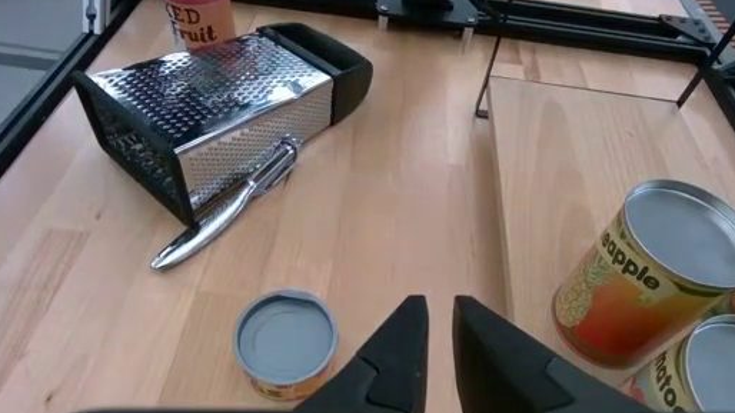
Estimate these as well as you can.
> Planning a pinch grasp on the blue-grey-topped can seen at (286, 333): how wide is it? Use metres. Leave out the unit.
0.063
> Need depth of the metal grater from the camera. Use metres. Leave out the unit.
0.351
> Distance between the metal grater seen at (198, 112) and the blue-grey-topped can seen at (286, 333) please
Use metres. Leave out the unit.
0.184
